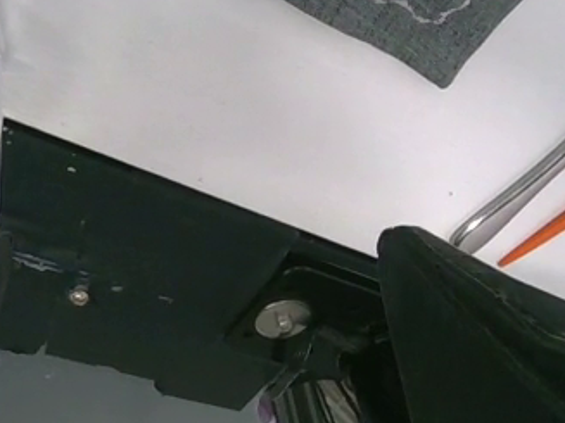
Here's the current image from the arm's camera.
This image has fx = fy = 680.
The surface at (215, 282) — depth in centimetres? A rough figure will do.
=> 34 cm
Taking the surface at (133, 157) as the closer one, how much farther is the surface at (514, 157) in centimetres? A rough figure will do.
=> 4 cm
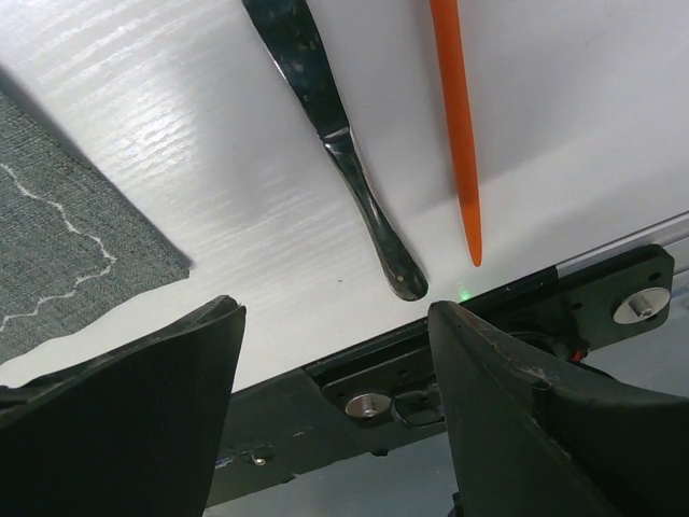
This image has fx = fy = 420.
The surface at (570, 308) — depth in centimetres? A rough figure will do.
=> 23 cm
Taking the surface at (565, 127) as the closer one, how much farther is the surface at (142, 302) in centimetres? A rough figure will do.
=> 3 cm
